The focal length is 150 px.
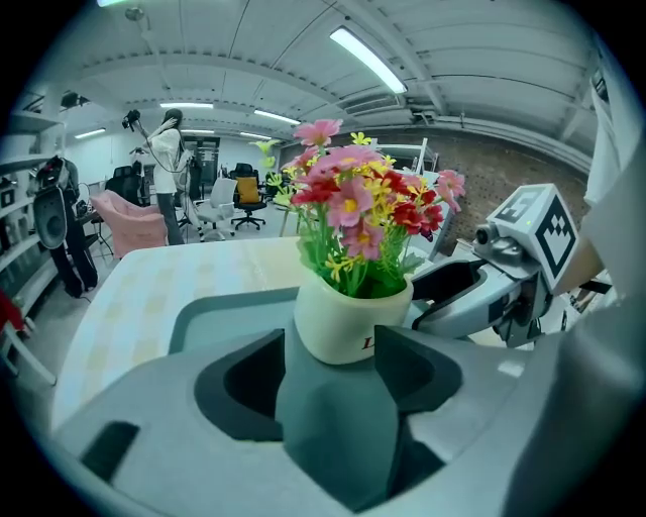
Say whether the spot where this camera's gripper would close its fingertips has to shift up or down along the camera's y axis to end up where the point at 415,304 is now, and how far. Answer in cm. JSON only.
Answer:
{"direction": "down", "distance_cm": 3.4}

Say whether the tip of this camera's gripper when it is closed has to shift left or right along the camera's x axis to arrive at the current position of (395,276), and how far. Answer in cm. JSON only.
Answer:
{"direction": "right", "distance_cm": 5.4}

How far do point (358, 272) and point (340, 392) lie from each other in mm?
110

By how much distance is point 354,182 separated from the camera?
7.3 centimetres

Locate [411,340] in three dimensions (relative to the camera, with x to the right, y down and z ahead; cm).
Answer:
(4.0, 4.1, 6.2)

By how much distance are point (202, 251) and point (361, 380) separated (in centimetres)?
35.7

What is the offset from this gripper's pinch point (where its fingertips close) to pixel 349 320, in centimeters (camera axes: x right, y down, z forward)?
(0.9, -0.3, 0.2)

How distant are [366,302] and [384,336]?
3.6 cm

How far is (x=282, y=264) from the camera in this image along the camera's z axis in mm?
294

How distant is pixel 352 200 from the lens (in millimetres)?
76

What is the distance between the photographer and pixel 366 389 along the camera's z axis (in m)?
0.113

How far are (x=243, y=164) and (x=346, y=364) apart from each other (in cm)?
336.2

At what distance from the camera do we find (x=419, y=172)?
6.306ft

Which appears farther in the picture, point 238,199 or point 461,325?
point 238,199

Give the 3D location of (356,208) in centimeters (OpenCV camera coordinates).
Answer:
(1.5, -2.4, 7.6)

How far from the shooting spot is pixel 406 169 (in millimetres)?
2219

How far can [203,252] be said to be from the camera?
0.266 meters

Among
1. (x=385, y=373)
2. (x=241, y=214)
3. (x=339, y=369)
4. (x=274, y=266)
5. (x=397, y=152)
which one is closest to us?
(x=385, y=373)

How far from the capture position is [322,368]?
128 mm

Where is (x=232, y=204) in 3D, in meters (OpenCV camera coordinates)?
(-1.374, -0.740, 1.930)

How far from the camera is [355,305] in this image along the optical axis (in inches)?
4.29

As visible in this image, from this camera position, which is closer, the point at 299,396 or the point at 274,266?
the point at 299,396

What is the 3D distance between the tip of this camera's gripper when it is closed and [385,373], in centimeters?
4.8

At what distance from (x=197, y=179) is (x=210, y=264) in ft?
10.131

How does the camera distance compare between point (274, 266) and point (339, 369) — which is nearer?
point (339, 369)

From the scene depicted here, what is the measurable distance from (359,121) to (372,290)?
165.98 inches

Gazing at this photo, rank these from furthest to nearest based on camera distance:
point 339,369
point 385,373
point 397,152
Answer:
point 397,152
point 339,369
point 385,373
